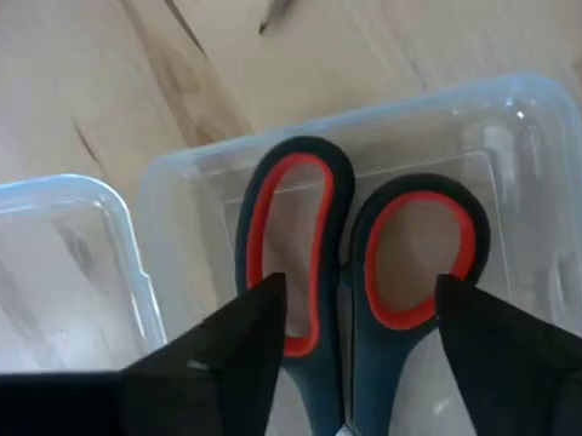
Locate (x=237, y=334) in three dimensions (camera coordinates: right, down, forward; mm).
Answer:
(-9, 21, 70)

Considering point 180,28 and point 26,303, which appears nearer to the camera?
point 180,28

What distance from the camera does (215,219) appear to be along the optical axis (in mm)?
140

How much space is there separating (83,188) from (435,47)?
13.2 cm

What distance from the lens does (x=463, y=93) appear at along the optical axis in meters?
0.11

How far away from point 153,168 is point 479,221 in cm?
11.0

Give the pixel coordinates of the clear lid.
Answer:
(39, 273)

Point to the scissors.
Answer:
(352, 285)

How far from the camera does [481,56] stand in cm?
10.9

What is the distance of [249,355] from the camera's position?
0.07 meters

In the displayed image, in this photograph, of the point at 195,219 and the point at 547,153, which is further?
the point at 195,219

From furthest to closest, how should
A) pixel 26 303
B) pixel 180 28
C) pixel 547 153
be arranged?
pixel 26 303 → pixel 180 28 → pixel 547 153

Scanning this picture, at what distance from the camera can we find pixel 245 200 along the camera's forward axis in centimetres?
12.1

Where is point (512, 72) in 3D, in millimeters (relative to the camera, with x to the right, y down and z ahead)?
(64, -42, 108)

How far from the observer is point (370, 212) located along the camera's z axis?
11.2 centimetres

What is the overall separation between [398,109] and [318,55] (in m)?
0.03

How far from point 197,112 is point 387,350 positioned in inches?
3.89

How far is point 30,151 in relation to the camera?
157mm

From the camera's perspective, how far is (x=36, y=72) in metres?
0.15
